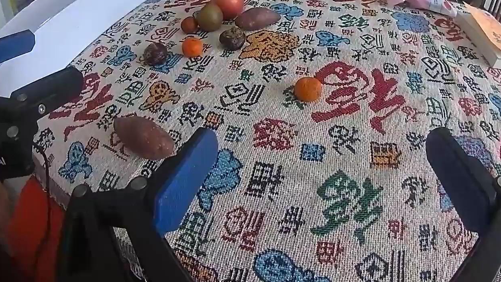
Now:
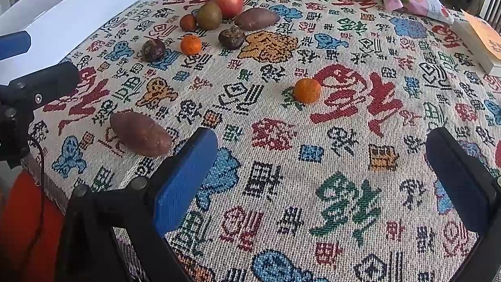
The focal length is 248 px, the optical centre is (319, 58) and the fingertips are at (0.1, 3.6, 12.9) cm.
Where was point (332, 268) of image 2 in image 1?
[333, 267]
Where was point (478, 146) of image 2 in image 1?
[482, 140]
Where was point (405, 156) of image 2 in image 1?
[407, 153]
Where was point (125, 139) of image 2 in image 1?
[128, 143]
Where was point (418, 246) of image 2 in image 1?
[421, 245]
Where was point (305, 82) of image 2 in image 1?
[306, 81]
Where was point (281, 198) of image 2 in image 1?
[282, 198]
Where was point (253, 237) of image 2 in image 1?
[254, 237]
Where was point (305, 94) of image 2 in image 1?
[306, 93]
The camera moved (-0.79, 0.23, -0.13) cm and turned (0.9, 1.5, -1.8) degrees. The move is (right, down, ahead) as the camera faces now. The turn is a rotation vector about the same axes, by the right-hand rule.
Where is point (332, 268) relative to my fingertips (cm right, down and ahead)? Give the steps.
Same point in image 1: (333, 267)
Lens distortion: too large to triangulate
Estimated depth ≈ 14.1 cm
Right of the camera ≈ 1.0 cm
Down from the camera ≈ 16.4 cm
Offset = (right, down, depth) − fingertips = (1.0, 16.4, 14.1) − (0.1, 3.6, 12.9) = (0.9, 12.8, 1.2) cm
Is that point where the fingertips would close? no
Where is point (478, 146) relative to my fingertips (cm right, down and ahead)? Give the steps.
Same point in image 1: (482, 140)
Lens distortion: too large to triangulate
Estimated depth ≈ 25.6 cm
Right of the camera ≈ 20.4 cm
Down from the camera ≈ 11.3 cm
Offset = (right, down, depth) − fingertips = (20.4, 11.3, 25.6) − (0.1, 3.6, 12.9) = (20.3, 7.7, 12.7) cm
Is that point where the fingertips would close? no
